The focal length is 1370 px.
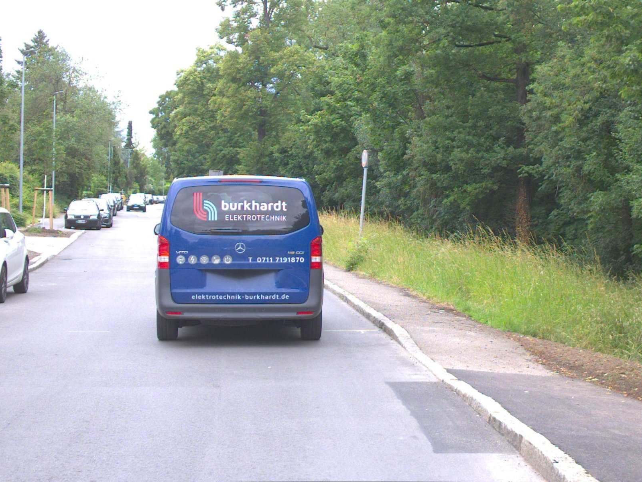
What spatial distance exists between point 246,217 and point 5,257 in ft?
25.4

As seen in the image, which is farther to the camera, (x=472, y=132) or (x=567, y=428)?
(x=472, y=132)

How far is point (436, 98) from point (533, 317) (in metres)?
38.2

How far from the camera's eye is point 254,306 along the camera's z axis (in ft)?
47.2

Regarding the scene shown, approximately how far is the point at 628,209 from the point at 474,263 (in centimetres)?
1318

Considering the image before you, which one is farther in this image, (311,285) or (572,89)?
(572,89)

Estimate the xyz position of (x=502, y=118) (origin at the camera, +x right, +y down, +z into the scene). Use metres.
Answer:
(6.24, -4.17, 47.16)

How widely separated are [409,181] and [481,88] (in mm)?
9732

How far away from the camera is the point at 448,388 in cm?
1176

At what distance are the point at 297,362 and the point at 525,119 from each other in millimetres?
34002

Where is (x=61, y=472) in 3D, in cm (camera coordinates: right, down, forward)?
(-150, 132, 796)

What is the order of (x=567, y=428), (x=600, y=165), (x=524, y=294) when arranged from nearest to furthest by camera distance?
(x=567, y=428)
(x=524, y=294)
(x=600, y=165)

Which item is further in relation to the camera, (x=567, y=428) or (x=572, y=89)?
(x=572, y=89)

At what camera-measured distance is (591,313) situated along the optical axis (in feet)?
61.0

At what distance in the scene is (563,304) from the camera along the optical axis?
1841cm

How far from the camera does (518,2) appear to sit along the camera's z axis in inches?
1558

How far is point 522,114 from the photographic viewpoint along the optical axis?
46.3 m

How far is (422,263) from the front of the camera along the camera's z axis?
26215 millimetres

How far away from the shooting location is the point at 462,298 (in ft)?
70.9

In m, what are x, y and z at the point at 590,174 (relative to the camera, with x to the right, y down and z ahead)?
(7.29, -1.80, 37.17)

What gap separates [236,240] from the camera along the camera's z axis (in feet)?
47.0

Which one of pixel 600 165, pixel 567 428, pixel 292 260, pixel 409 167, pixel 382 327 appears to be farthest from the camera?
pixel 409 167

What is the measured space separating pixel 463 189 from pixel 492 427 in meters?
40.4
